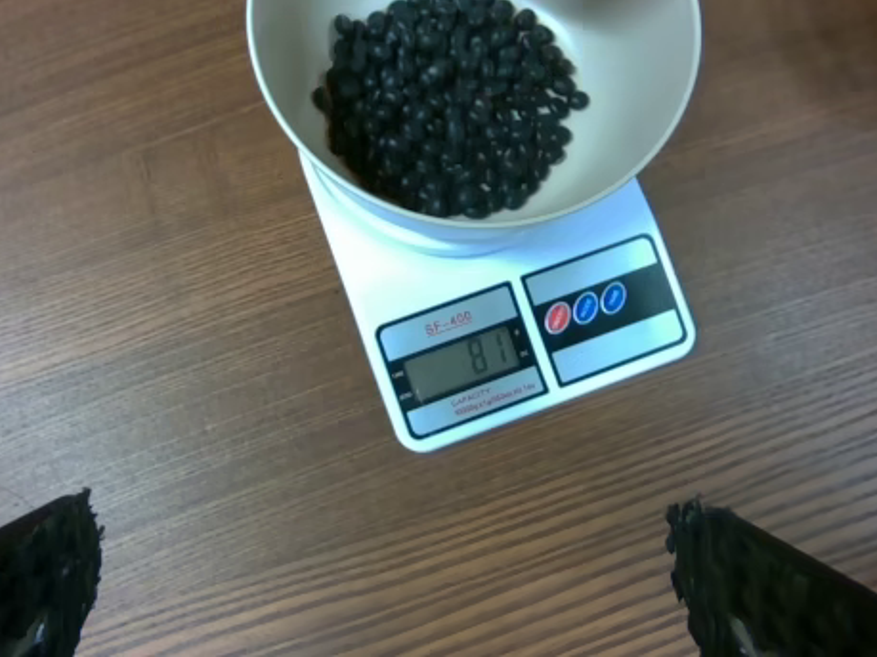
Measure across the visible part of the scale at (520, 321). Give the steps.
True span: about 15.0 cm
Edge pixels: (354, 309), (648, 206)
Span in pixels = sqrt((648 - 354)^2 + (309 - 206)^2) = 312 px
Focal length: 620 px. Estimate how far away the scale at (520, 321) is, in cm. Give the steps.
Distance = focal length * true span / span in pixels = 620 * 15.0 / 312 = 29.8 cm
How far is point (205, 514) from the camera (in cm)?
29.3
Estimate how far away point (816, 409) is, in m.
0.309
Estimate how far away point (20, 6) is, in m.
0.336
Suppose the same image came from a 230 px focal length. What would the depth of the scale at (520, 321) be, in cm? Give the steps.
Distance = focal length * true span / span in pixels = 230 * 15.0 / 312 = 11.1 cm
